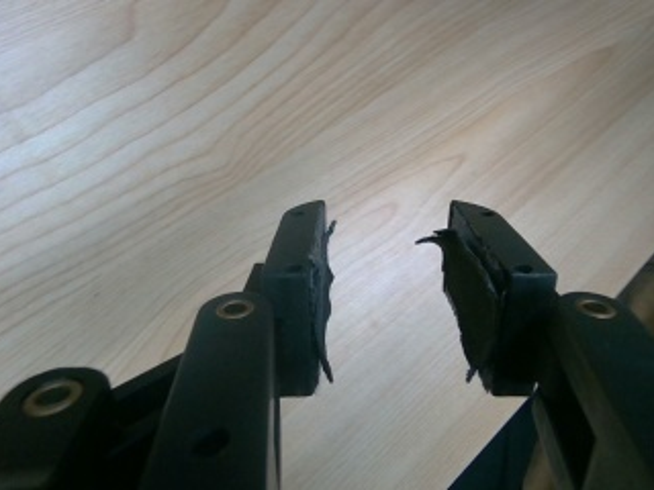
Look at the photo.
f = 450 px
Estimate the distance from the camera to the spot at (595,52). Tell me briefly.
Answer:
266 mm.
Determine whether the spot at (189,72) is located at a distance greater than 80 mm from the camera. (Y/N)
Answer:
Y
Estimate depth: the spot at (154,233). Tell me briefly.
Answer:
About 181 mm from the camera.
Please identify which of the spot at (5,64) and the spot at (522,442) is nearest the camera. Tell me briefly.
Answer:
The spot at (5,64), by the look of it.
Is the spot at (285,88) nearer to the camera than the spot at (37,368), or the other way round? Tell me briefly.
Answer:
The spot at (37,368) is closer.
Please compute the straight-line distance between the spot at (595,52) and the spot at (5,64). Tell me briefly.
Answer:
I'd say 307 mm.
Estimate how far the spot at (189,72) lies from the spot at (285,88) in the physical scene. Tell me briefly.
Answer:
Estimated: 41 mm.
